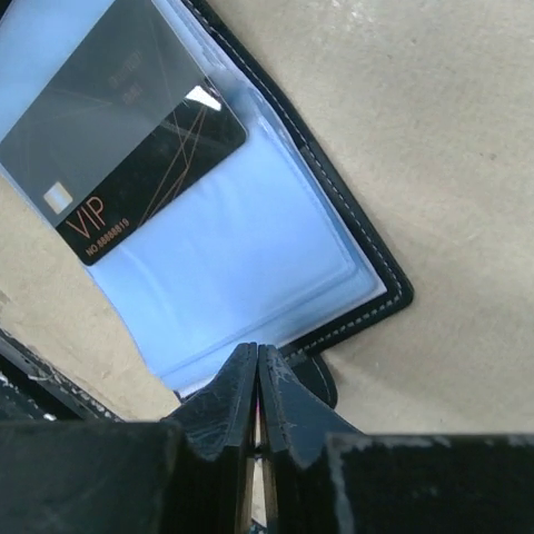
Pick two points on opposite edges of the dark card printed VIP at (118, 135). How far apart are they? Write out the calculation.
Actual size ≈ 5.5 cm
Edge pixels: (62, 65), (171, 199)
Apparent size = √((171 - 62)² + (199 - 65)²) = 173 px
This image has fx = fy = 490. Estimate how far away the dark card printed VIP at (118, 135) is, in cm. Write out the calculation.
Distance = focal length × actual size / apparent size = 490 × 5.5 / 173 = 15.6 cm
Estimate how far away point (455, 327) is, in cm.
14.6
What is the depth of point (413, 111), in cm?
13.3
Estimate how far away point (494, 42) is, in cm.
12.1
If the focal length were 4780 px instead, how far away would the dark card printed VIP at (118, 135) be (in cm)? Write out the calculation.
Distance = focal length × actual size / apparent size = 4780 × 5.5 / 173 = 152.0 cm
